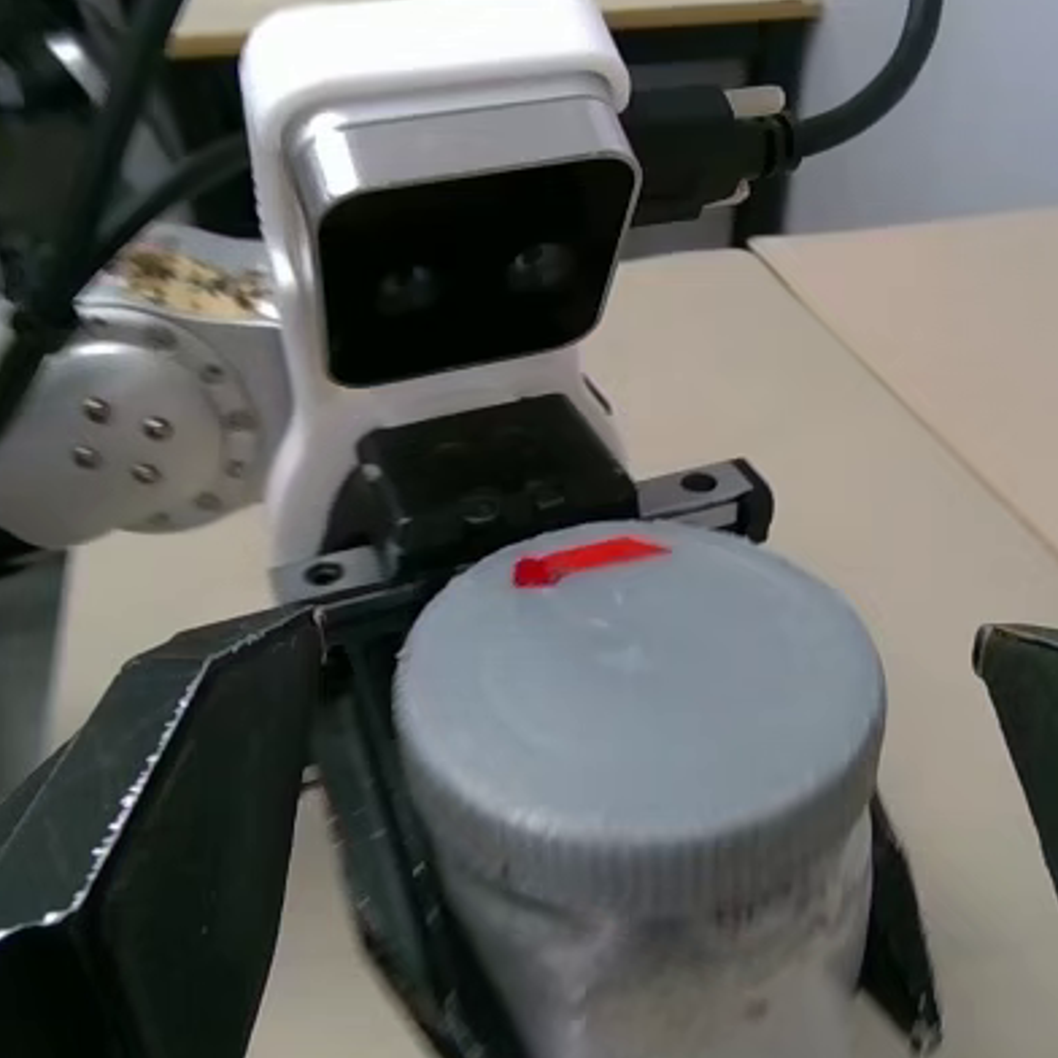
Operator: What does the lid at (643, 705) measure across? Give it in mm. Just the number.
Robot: 44
